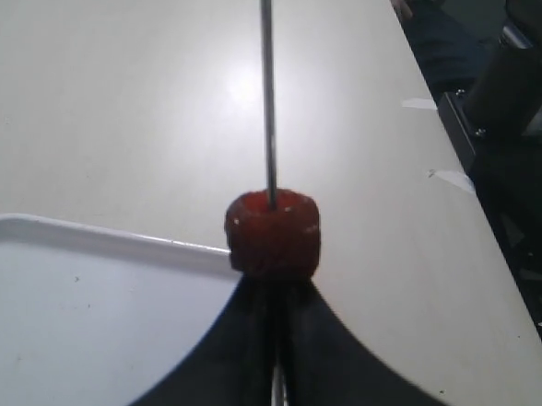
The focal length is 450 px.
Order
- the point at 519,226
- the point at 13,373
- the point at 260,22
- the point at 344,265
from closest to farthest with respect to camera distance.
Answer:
the point at 13,373 → the point at 344,265 → the point at 519,226 → the point at 260,22

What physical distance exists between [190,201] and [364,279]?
15.4cm

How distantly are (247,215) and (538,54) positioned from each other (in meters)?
0.384

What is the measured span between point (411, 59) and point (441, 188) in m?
0.236

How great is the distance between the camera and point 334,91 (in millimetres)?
515

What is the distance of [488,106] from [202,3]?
0.404 meters

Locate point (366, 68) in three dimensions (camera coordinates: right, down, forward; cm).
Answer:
(11.8, -16.7, 55.6)

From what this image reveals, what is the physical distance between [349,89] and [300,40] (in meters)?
0.118

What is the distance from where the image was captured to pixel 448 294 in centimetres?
35.1

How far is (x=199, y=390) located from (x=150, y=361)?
24.1 centimetres

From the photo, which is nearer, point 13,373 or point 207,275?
point 13,373

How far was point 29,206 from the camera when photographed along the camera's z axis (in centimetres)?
35.8

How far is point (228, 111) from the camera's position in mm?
467

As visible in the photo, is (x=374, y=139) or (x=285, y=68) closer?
(x=374, y=139)

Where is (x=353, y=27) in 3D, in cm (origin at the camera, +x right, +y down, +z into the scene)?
(11.6, -24.7, 62.8)

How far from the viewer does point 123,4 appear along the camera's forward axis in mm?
595

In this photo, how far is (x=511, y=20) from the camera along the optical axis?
403 millimetres

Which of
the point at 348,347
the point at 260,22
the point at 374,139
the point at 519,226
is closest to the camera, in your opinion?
the point at 348,347

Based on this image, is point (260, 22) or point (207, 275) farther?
point (260, 22)

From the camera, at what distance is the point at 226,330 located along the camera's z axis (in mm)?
86

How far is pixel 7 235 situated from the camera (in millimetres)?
335

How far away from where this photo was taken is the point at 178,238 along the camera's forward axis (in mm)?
354

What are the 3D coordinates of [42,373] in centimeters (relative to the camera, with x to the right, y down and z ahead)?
(-13.5, 10.0, 27.6)
